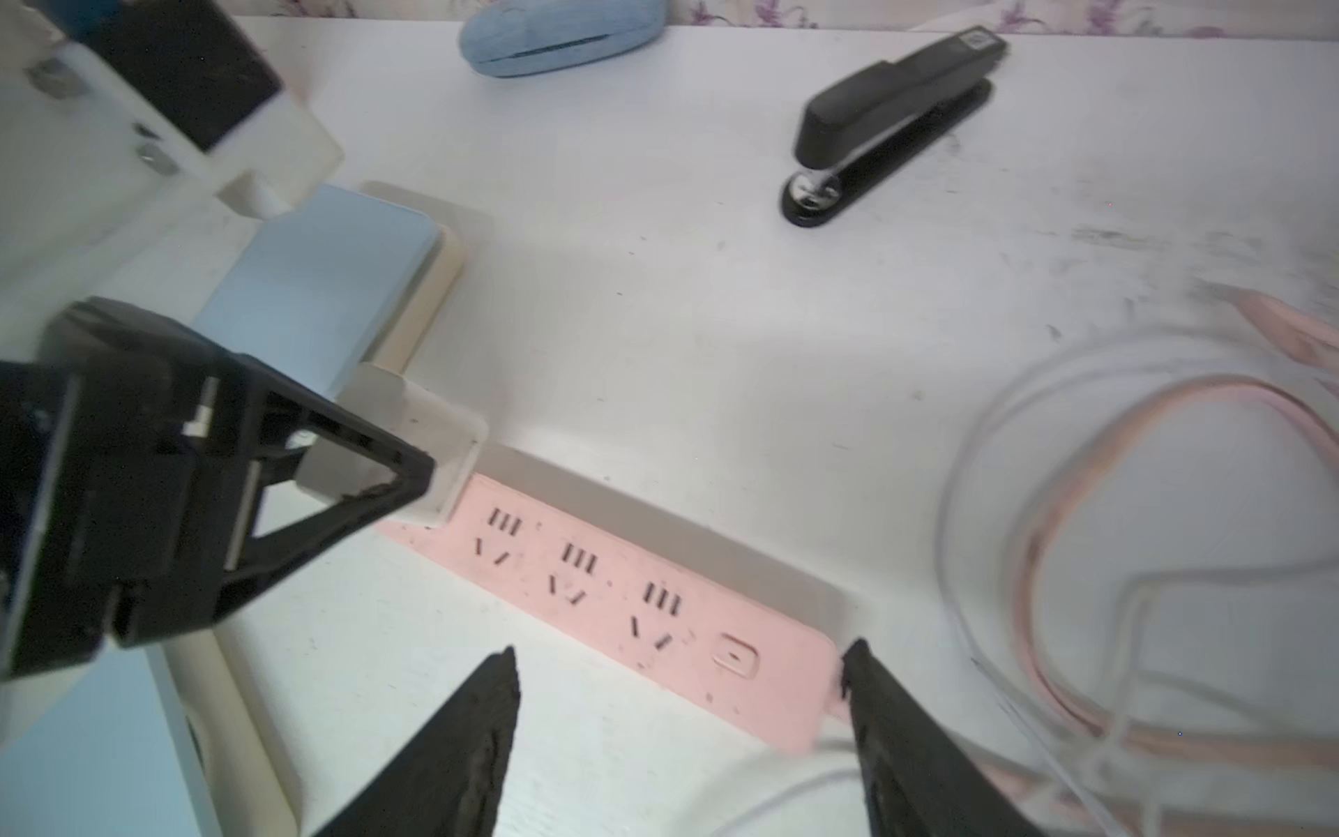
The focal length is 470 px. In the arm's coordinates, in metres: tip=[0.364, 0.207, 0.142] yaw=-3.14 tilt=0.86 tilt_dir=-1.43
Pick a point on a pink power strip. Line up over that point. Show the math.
Pink power strip: at (736, 658)
Going straight down, the gripper lands at: (716, 650)
Gap right in the picture ~ 0.008 m
Gap up in the picture ~ -0.002 m
Picture right, in the arm's axes = (cos(yaw), sin(yaw)) = (cos(-3.14), sin(-3.14)) = (-1.000, -0.002)
Picture up, in the arm's axes = (-sin(yaw), cos(yaw)) = (0.002, -1.000)
Move = gap right * picture right + gap up * picture up = 0.008 * (-1.000, -0.002) + (-0.002) * (0.002, -1.000) = (-0.008, 0.002) m
Goal = tip + move = (0.364, 0.207) + (-0.008, 0.002) = (0.356, 0.209) m
Distance to move = sqrt((-0.008)**2 + 0.002**2) = 0.008 m
Already lined up (within 0.02 m)? 0.008 < 0.02, so yes
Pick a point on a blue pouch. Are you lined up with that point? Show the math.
Blue pouch: at (527, 36)
Going straight down, the gripper lands at: (716, 650)
Gap right in the picture ~ -0.129 m
Gap up in the picture ~ 0.382 m
Picture right, in the arm's axes = (cos(yaw), sin(yaw)) = (cos(-3.14), sin(-3.14)) = (-1.000, -0.002)
Picture up, in the arm's axes = (-sin(yaw), cos(yaw)) = (0.002, -1.000)
Move = gap right * picture right + gap up * picture up = -0.129 * (-1.000, -0.002) + 0.382 * (0.002, -1.000) = (0.130, -0.382) m
Goal = tip + move = (0.364, 0.207) + (0.130, -0.382) = (0.494, -0.175) m
Distance to move = sqrt(0.130**2 + (-0.382)**2) = 0.404 m
Lined up (within 0.02 m)? 0.404 >= 0.02, so no
